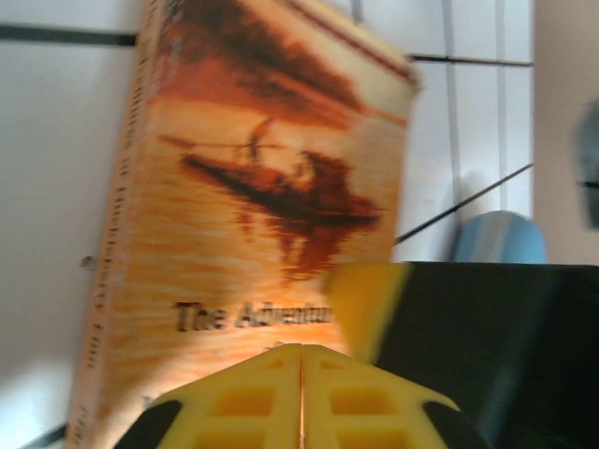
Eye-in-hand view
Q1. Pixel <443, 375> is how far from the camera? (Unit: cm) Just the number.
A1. 9.5

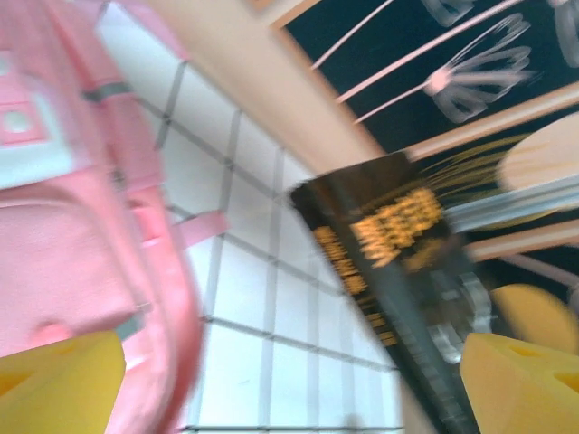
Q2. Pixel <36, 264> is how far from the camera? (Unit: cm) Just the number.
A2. 19.2

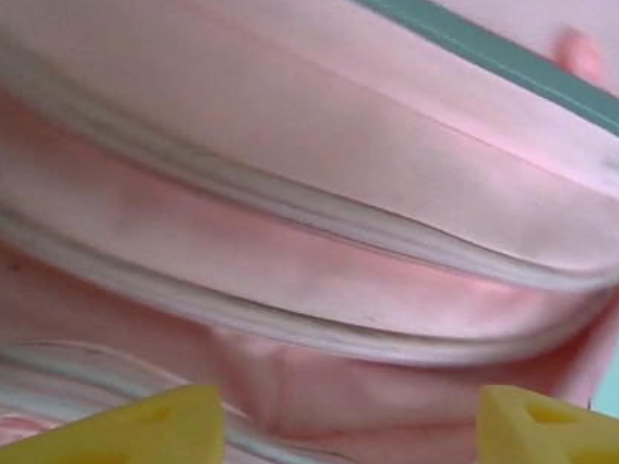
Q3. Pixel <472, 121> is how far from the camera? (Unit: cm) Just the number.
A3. 15.2

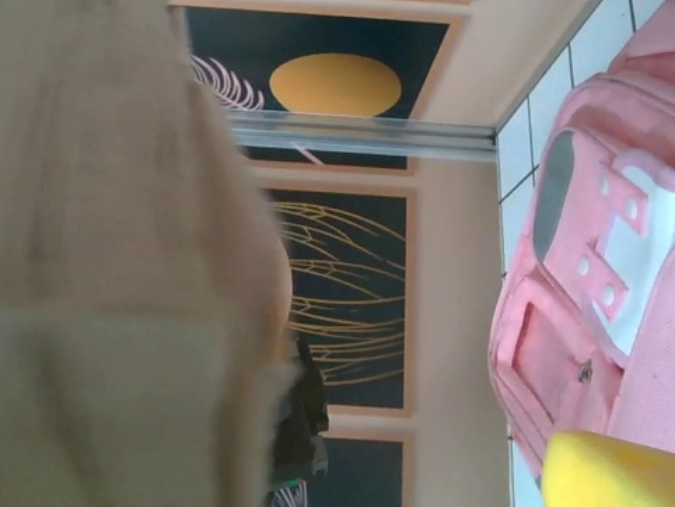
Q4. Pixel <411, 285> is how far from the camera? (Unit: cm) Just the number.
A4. 79.4

